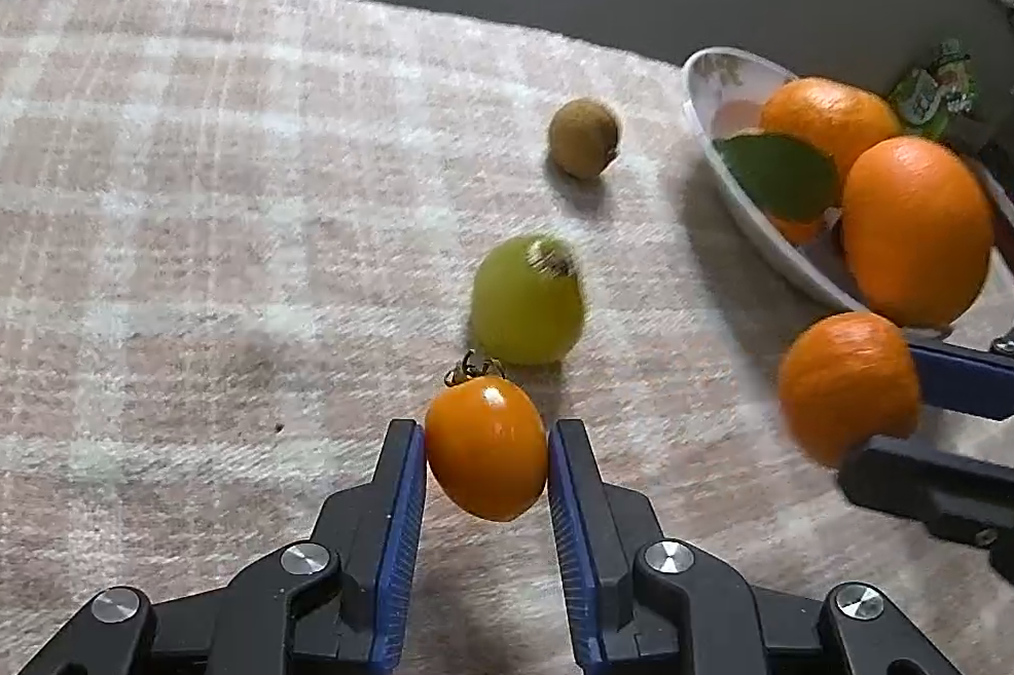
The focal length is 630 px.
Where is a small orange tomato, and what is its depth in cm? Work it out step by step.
Pixel: (484, 429)
Endpoints: (480, 376), (491, 520)
Size in pixels = √((491 - 480)² + (520 - 376)²) = 144 px
Real size ≈ 2.9 cm
Depth = focal length × real size / size in pixels = 630 × 2.9 / 144 = 12.7 cm
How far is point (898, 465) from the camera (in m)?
0.11
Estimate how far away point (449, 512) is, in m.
0.14
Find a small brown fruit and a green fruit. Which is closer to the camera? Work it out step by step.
Small brown fruit: at (581, 128), depth ≈ 22.3 cm
Green fruit: at (524, 295), depth ≈ 16.0 cm
Depths: 16.0 < 22.3
Closer to the camera: green fruit
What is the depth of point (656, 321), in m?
0.21
